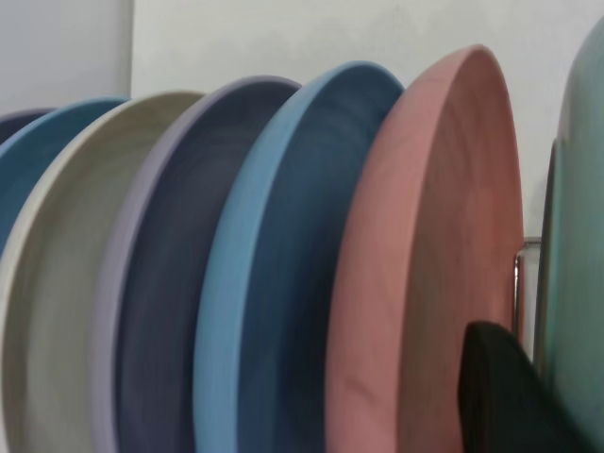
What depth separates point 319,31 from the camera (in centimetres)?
35.8

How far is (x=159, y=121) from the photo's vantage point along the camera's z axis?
0.218 metres

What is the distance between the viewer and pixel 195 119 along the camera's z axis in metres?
0.177

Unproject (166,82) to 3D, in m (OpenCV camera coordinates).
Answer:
(-0.097, -0.103, 0.396)

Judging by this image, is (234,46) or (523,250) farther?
(234,46)

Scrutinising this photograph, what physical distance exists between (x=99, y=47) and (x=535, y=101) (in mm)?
276

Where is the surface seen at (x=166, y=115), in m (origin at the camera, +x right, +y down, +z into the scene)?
(-0.054, -0.045, 0.222)

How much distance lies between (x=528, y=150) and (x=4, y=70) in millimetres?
295

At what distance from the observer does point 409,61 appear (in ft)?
1.098

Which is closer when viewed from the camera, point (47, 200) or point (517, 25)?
point (47, 200)

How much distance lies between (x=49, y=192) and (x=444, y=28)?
242 mm

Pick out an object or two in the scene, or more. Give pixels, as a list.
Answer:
- pink plate [425, 274]

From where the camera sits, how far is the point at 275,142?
0.512ft

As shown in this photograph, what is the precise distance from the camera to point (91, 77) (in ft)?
1.251

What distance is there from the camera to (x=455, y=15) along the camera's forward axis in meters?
0.328

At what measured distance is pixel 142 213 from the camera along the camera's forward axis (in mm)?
155

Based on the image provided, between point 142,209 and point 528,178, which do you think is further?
point 528,178

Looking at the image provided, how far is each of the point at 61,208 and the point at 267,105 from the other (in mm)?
79
